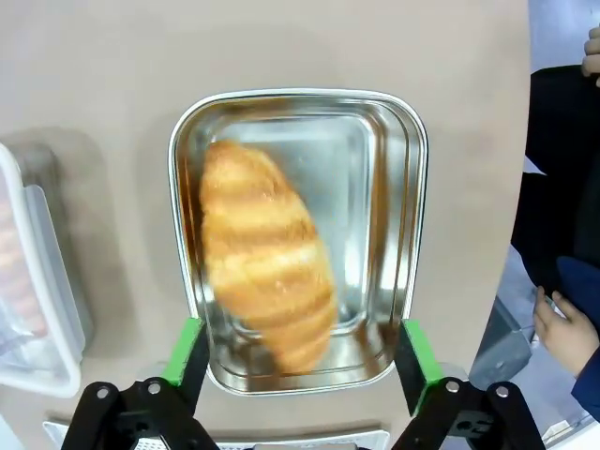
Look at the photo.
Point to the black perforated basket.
no black perforated basket in this image

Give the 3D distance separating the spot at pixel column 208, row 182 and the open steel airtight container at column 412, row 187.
10.6cm

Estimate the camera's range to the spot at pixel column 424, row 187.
16.7cm

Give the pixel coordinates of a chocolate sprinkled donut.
not visible

